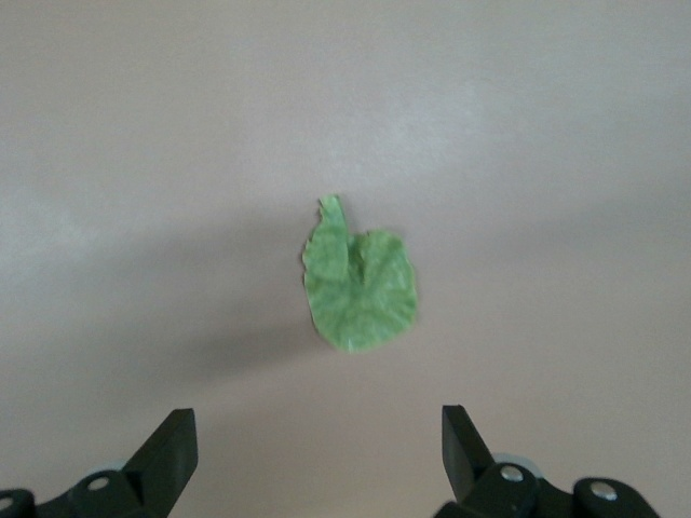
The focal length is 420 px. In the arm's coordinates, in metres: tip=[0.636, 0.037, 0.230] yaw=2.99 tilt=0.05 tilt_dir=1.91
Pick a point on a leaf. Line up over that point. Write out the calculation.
Leaf: at (358, 274)
Spot straight below the gripper: (328, 283)
Gap right in the picture ~ 0.029 m
Gap up in the picture ~ 0.007 m
Picture right, in the arm's axes = (cos(yaw), sin(yaw)) = (cos(2.99), sin(2.99)) = (-0.989, 0.151)
Picture up, in the arm's axes = (-sin(yaw), cos(yaw)) = (-0.151, -0.989)
Move = gap right * picture right + gap up * picture up = 0.029 * (-0.989, 0.151) + 0.007 * (-0.151, -0.989) = (-0.030, -0.003) m
Goal = tip + move = (0.636, 0.037) + (-0.030, -0.003) = (0.606, 0.034) m
Length of the move = sqrt((-0.030)**2 + (-0.003)**2) = 0.030 m
Already lined up (within 0.02 m)? 0.030 >= 0.02, so no
